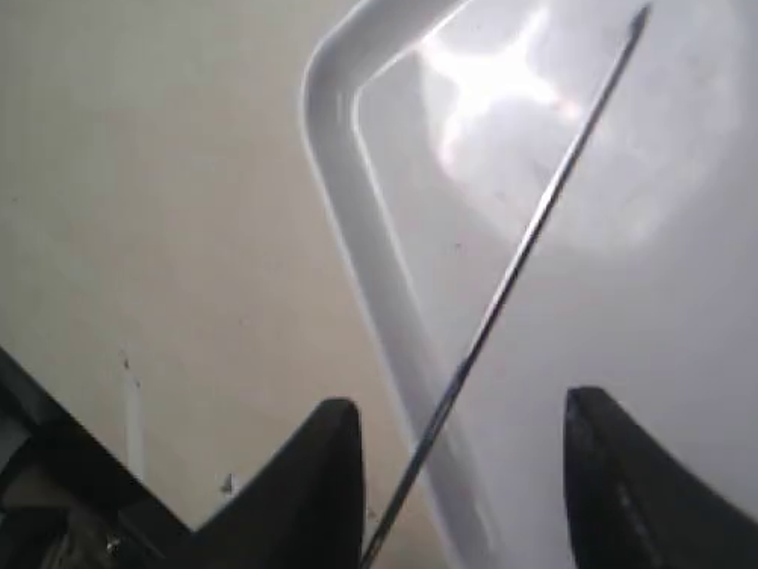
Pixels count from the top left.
> Looking at the image, how far left or right of the fingertips is the thin straight grey metal skewer at pixel column 636, row 26 (cm)?
My estimate is 4.1 cm to the right.
> Does the TCP fall short of the thin straight grey metal skewer at pixel column 636, row 26 after 20 cm along its heading?
no
